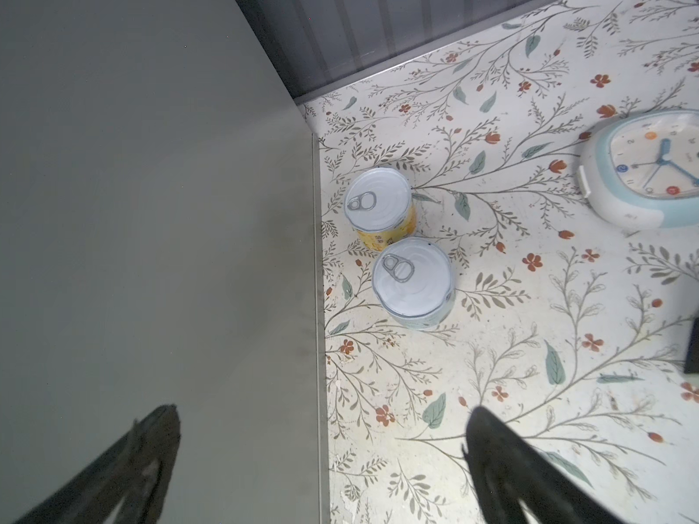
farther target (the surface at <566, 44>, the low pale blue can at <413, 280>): the surface at <566, 44>
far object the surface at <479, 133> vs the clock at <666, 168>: the surface at <479, 133>
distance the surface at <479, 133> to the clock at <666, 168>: 16.7cm
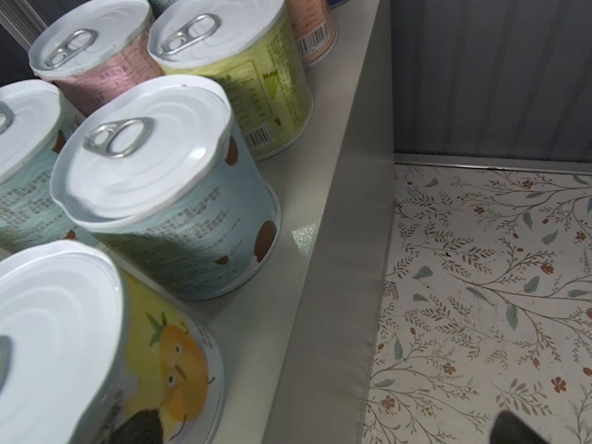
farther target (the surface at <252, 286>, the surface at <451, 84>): the surface at <451, 84>
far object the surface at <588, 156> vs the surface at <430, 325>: the surface at <588, 156>
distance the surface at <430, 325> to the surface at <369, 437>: 16.1cm
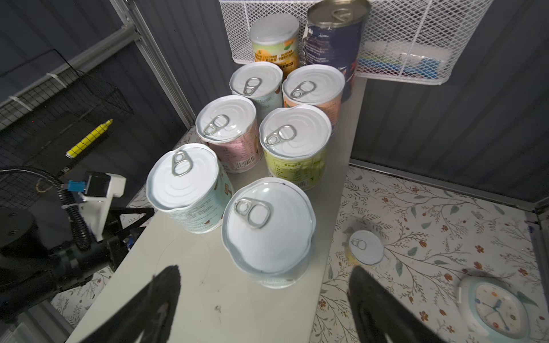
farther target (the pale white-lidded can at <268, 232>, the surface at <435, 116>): the surface at <435, 116>
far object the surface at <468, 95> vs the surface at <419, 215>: the surface at <419, 215>
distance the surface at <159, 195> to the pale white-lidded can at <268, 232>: 11.4cm
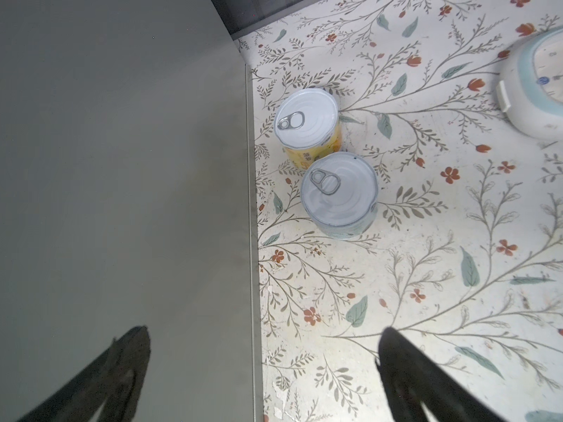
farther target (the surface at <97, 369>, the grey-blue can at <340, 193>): the grey-blue can at <340, 193>
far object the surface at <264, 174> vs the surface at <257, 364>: the surface at <264, 174>
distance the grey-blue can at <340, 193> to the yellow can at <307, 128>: 8.4cm
